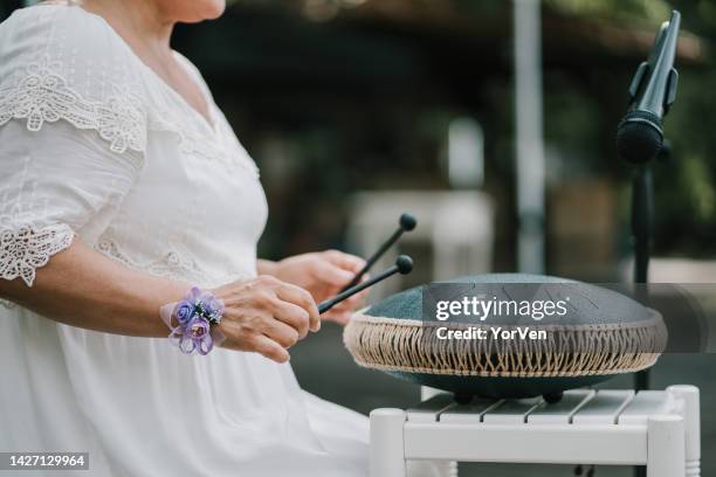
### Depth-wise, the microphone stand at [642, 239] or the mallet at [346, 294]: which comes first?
the mallet

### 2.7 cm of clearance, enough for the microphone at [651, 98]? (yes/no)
no

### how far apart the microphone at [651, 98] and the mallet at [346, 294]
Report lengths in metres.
about 0.362 m

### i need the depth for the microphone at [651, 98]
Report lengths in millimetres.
about 1710 mm

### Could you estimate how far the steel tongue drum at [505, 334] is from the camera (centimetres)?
about 167.6 cm

